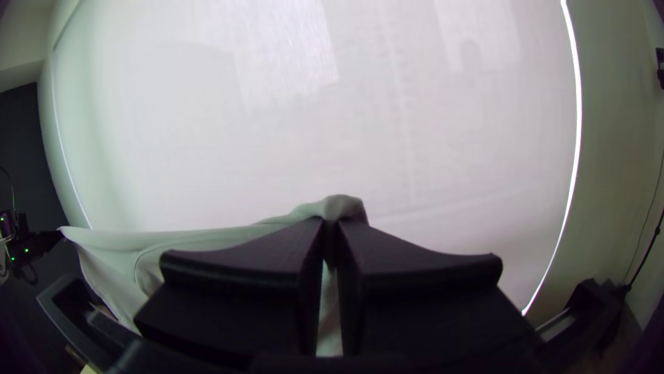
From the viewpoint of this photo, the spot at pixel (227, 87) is 41 cm away.
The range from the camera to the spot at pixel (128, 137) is 46 cm.
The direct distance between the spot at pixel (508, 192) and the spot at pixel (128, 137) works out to 94 cm.
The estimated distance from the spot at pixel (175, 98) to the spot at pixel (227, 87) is 14 cm.
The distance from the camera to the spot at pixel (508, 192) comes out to 41 cm.
